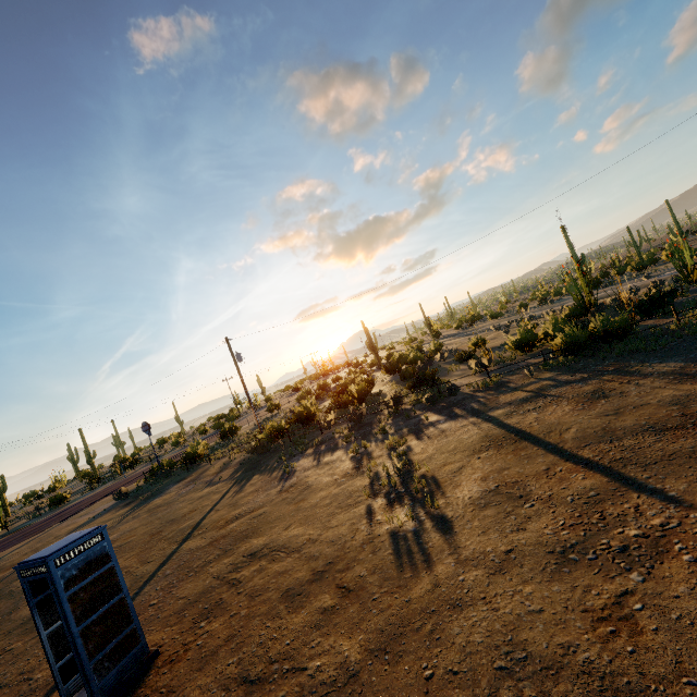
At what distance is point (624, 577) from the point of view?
14.9 ft

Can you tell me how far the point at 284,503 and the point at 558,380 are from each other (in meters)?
11.8

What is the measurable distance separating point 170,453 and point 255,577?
46.5 m

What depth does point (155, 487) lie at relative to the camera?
2545 centimetres

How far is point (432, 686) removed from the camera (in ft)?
13.6

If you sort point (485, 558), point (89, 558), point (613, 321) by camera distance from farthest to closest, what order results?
point (613, 321) → point (89, 558) → point (485, 558)

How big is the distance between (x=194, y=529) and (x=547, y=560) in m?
12.4

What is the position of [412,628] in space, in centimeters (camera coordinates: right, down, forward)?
(93, 408, 507)

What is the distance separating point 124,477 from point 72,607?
42015 mm

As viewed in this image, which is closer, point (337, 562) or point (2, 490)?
point (337, 562)

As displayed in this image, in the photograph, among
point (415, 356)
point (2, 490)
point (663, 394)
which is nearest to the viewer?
point (663, 394)

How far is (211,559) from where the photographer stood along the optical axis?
33.0ft

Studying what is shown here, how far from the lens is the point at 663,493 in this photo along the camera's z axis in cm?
575

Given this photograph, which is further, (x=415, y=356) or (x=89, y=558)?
(x=415, y=356)

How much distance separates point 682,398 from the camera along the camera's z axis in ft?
29.1

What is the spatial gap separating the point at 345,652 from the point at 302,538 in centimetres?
431

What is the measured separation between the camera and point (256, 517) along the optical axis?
39.4 feet

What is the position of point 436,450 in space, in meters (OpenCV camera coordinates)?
(2.98, 3.46, 11.84)

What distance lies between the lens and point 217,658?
5.99 metres

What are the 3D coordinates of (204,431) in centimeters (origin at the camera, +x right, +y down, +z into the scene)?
(-2292, 1323, 5534)

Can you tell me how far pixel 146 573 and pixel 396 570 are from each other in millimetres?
8820

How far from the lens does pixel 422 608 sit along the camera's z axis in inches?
211

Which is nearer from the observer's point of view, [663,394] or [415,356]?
[663,394]
